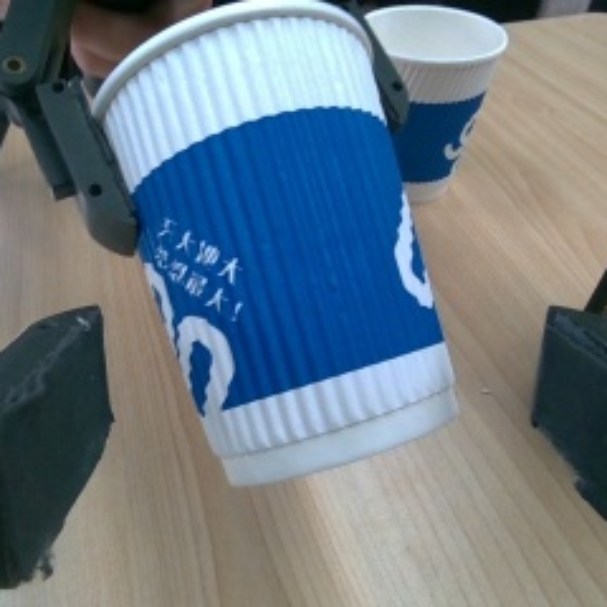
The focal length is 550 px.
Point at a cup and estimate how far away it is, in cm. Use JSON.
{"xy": [239, 107], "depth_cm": 10.9}
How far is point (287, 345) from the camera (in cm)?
10.6
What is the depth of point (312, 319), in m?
0.106
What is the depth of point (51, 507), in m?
0.074
